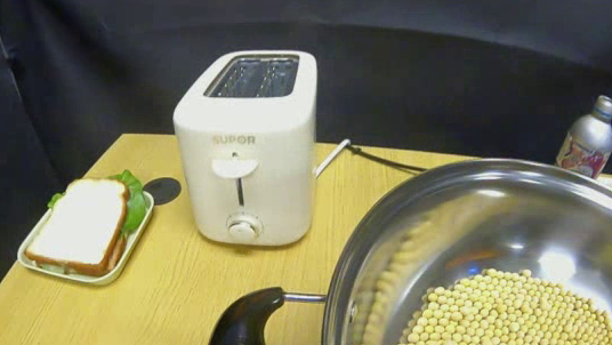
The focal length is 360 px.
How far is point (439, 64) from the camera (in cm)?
53.3
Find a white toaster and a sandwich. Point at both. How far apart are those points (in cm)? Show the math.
White toaster: pixel (246, 145), depth ≈ 28.0 cm
Sandwich: pixel (85, 229), depth ≈ 32.1 cm
Gap in the image plane ≈ 19.0 cm
Depth gap = 32.1 - 28.0 = 4.1 cm
Total distance = √(gap in the image plane² + depth gap²) = √(19.0² + 4.1²) = 19.4 cm
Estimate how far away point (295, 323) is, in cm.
29.4
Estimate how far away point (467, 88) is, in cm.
55.8
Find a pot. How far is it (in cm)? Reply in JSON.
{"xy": [522, 322], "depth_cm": 20.9}
